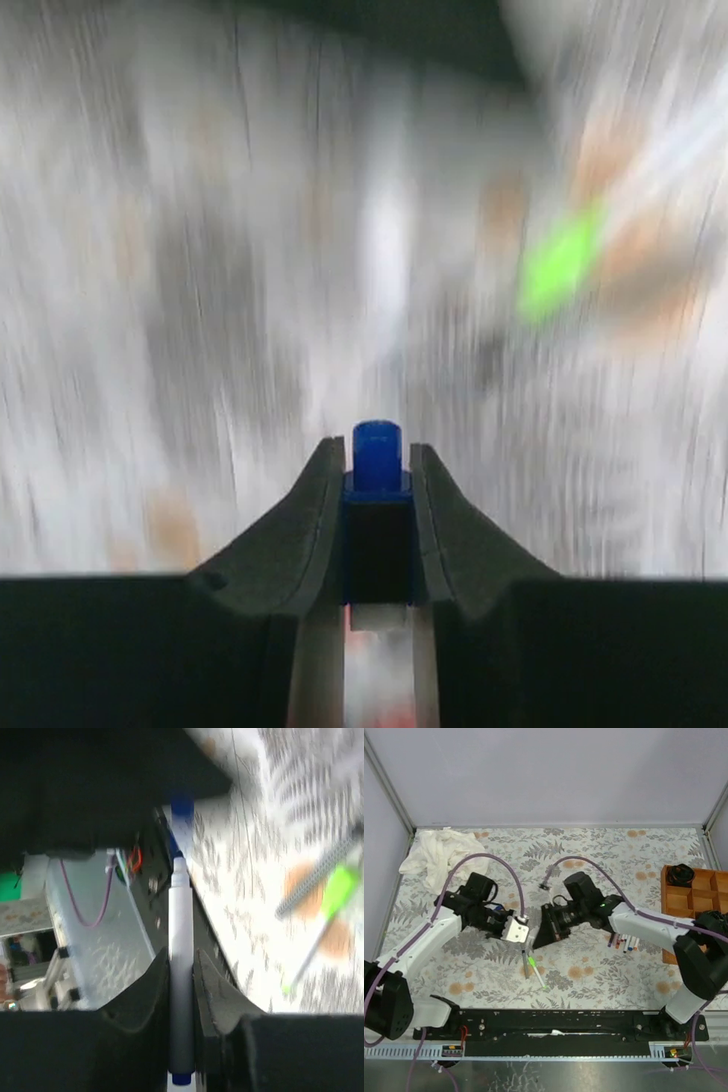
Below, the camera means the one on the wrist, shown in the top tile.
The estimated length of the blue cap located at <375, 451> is 13mm.
